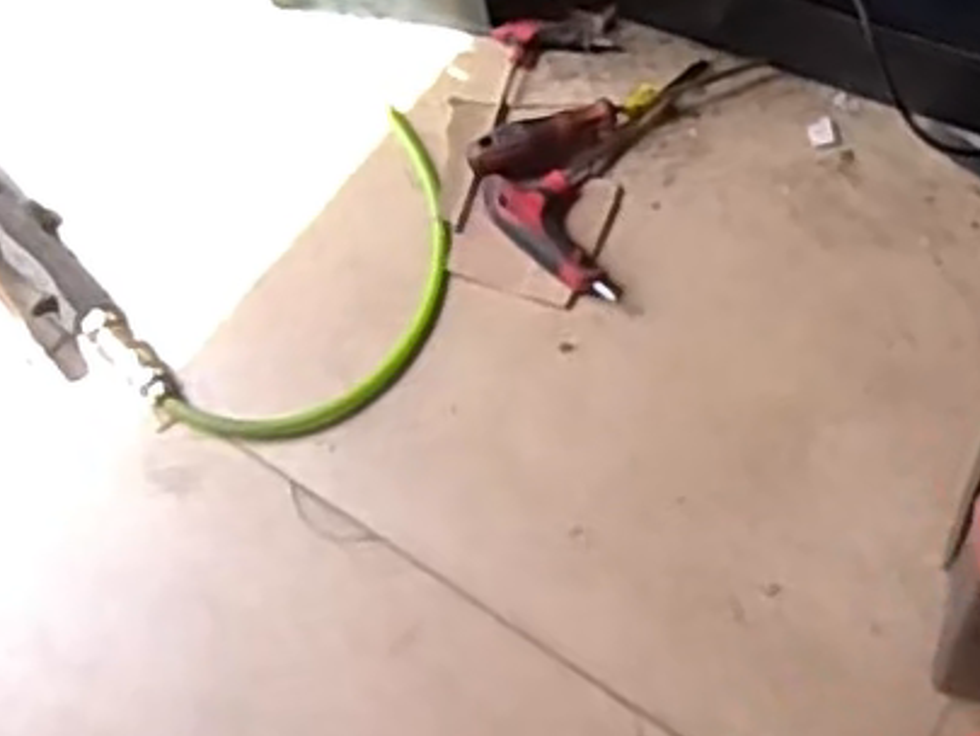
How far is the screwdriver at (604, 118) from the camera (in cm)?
98.3
